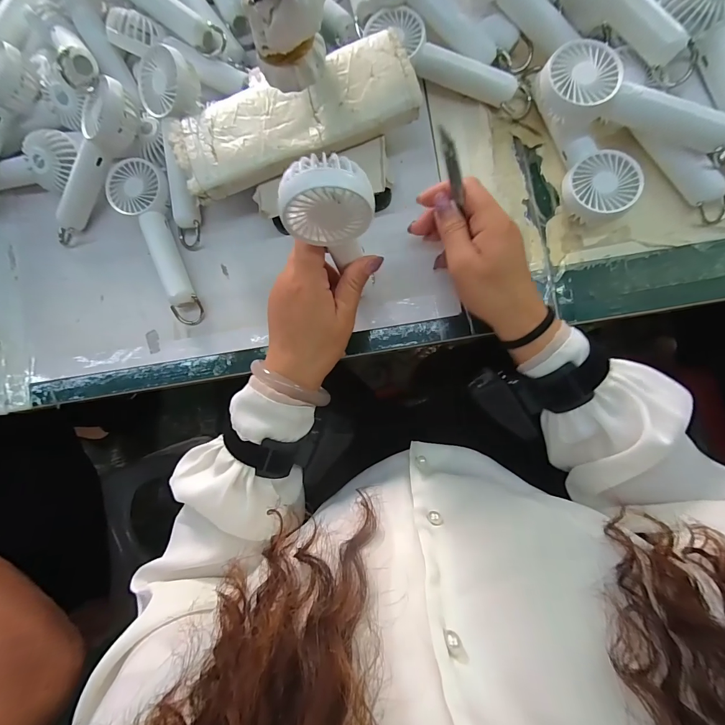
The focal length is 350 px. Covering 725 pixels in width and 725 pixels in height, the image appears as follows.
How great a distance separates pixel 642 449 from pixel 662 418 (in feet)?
0.087

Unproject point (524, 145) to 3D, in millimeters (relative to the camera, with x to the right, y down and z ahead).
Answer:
(151, -202, 329)

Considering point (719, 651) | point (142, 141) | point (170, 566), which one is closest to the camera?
point (719, 651)

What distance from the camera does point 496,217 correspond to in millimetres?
258

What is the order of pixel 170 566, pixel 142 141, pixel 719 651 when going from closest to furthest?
pixel 719 651 → pixel 170 566 → pixel 142 141

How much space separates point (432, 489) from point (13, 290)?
0.477 meters

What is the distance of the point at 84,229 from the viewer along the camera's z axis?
1.233 ft

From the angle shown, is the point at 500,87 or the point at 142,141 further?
the point at 142,141

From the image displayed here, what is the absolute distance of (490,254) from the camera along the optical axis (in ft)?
0.840

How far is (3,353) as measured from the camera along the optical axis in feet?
1.246

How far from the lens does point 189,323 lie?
1.168ft

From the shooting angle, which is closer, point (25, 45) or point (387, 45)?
point (387, 45)

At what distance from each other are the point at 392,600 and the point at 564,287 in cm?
28.2

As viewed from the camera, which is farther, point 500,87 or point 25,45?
point 25,45

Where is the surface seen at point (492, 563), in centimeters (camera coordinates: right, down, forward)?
(7.4, 11.4, 19.9)

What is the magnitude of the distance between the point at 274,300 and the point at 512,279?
175 mm

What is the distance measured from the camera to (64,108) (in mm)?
351

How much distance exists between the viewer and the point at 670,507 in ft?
0.879

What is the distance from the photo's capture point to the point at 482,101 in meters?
0.328

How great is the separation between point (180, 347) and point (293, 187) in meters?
0.230

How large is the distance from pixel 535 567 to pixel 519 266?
0.193m

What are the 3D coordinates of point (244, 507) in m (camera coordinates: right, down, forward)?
(-0.093, 0.113, 0.277)

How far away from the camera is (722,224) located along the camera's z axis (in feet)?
0.986
